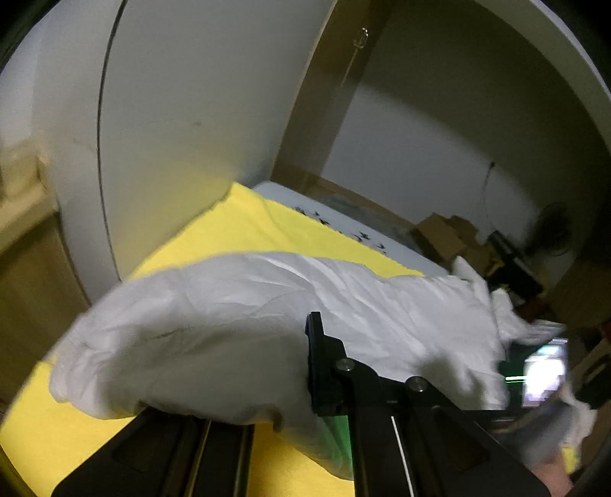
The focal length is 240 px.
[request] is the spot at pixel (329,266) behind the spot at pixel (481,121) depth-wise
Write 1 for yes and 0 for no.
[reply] 0
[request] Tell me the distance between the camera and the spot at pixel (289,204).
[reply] 53.0 cm
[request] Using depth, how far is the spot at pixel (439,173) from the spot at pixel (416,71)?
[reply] 76.6 cm
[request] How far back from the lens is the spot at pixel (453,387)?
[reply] 23.1 cm
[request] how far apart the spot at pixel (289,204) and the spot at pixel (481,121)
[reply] 162.5 cm
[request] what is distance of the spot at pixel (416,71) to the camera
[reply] 108.1 cm
